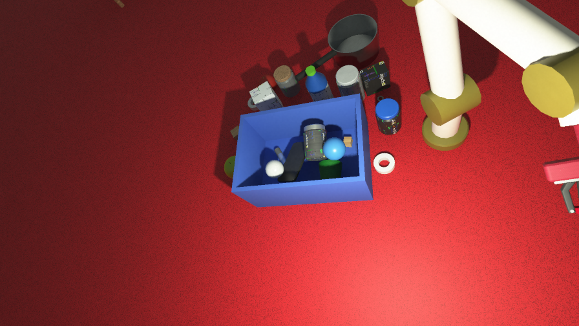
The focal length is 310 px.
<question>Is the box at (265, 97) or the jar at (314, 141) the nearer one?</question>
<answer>the jar</answer>
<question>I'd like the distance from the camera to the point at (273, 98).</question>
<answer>105.8 centimeters</answer>
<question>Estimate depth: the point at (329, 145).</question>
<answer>85.4 centimeters</answer>
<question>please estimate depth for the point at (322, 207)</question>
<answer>95.2 centimeters</answer>
